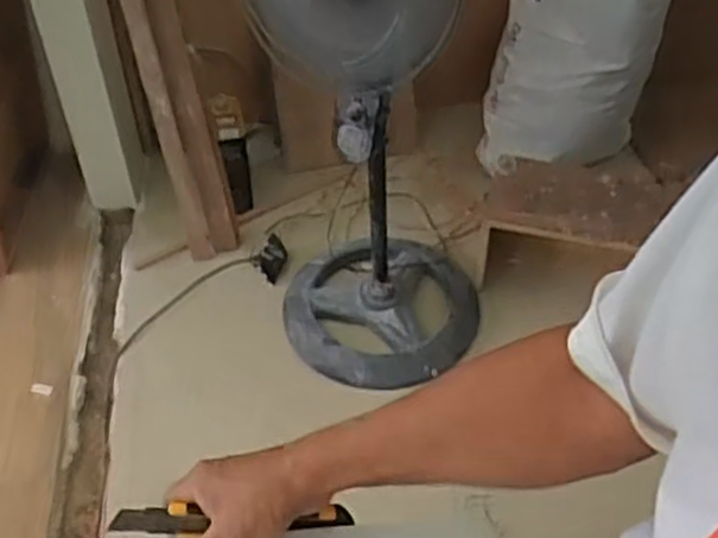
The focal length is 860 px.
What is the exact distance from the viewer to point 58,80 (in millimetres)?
1931

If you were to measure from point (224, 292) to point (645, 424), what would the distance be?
1.48 metres

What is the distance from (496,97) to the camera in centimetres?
200.8

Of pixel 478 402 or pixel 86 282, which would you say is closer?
pixel 478 402

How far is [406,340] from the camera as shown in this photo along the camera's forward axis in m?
1.74

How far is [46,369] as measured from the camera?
5.824 ft

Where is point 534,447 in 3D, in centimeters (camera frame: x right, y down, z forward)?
(10.0, 10.1, 50.0)

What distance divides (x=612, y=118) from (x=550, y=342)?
1.60 meters

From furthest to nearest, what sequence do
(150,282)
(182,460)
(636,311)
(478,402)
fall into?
(150,282) > (182,460) > (478,402) > (636,311)

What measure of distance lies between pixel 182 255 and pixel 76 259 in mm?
344

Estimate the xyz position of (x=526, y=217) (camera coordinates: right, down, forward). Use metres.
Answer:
(0.330, -0.102, 1.704)

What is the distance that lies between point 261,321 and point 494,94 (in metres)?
0.76

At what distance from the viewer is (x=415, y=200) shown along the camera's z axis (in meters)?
2.04

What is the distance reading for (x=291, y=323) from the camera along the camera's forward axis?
1.67 m

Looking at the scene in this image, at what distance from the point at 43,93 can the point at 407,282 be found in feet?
3.08

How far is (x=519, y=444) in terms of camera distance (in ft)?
1.66

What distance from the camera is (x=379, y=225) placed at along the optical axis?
1664 mm

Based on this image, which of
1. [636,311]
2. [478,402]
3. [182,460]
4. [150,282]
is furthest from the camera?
[150,282]

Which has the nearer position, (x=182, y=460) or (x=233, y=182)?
(x=182, y=460)

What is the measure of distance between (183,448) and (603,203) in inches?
38.25

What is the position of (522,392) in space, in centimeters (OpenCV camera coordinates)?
(9.5, 7.1, 50.5)

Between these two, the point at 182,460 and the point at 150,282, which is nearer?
the point at 182,460

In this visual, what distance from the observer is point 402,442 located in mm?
551
